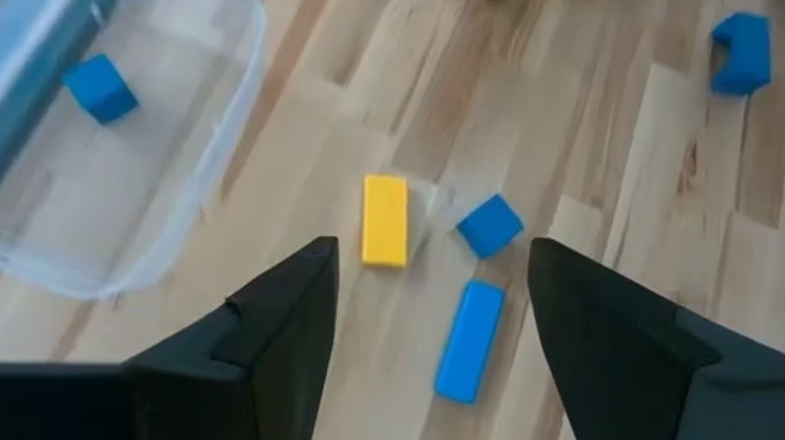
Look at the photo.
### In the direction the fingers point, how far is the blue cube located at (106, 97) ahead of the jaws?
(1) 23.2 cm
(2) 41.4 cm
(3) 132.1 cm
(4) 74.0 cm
(1) 23.2 cm

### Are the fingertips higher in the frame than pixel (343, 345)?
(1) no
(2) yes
(2) yes

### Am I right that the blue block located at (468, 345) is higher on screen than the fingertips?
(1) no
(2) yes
(1) no

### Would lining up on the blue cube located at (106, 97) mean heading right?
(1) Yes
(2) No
(2) No

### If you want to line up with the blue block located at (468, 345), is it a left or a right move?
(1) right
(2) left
(1) right

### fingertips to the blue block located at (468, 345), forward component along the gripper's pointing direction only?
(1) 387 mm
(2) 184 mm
(2) 184 mm

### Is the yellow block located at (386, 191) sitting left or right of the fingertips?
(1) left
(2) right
(1) left

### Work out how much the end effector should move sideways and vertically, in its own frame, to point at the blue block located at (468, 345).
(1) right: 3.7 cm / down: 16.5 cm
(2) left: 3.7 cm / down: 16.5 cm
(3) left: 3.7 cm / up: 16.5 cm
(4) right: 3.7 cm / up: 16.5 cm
(1) right: 3.7 cm / down: 16.5 cm

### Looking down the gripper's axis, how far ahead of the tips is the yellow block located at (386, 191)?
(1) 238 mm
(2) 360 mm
(1) 238 mm

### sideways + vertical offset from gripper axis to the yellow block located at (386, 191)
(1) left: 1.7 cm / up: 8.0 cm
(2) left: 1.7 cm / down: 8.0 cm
(2) left: 1.7 cm / down: 8.0 cm

